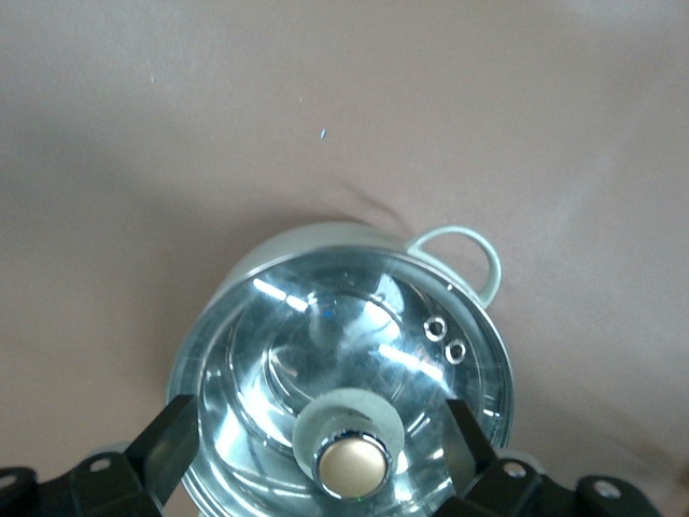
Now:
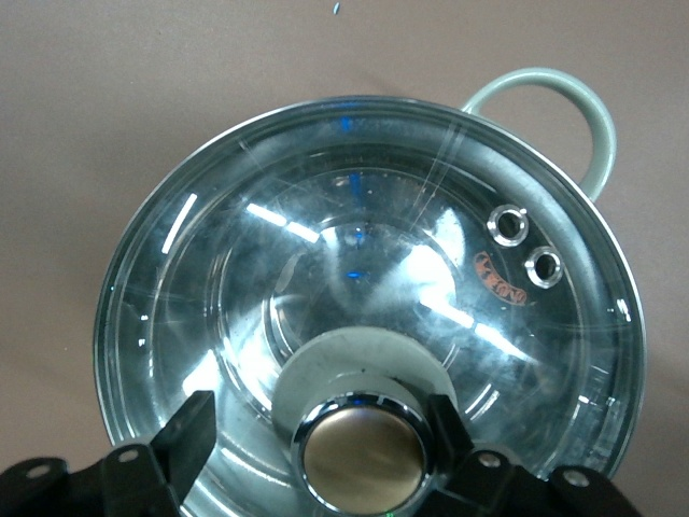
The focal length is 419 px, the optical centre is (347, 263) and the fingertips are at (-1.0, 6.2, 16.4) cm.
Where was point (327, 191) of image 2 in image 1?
[317, 279]
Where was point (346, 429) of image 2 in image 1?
[343, 451]
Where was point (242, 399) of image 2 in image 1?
[251, 428]
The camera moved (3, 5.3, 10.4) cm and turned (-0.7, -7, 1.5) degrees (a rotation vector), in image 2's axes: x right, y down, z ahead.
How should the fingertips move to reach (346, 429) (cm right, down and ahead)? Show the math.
Match in image 1: (343, 451)
Lens distortion: small
Corrected for the turn = (343, 451) rotated by (0.7, 7, -1.5) degrees = (399, 446)
Disparity in x = 399 - 346 = 53 px
Pixels from centre = 399 - 347 = 52 px
Depth = (focal length * move right - pixels from centre * move ahead) / disparity = (419 * 3 - 52 * 10.4) / 53 = (1257 - 540.8) / 53 = 716.2 / 53 = 13.5 cm
Right of the camera = (x - centre x) * depth / focal length = (346 - 347) * 13.5 / 419 = 0.0 cm
Down from the camera = (y - centre y) * depth / focal length = (429 - 263) * 13.5 / 419 = 5.3 cm
From the fingertips = (right, down, depth) - fingertips = (0.0, 5.3, 13.5) - (-1.0, 6.2, 16.4) = (1.0, -0.9, -2.9) cm
If I closed now, would that point be between the fingertips? maybe
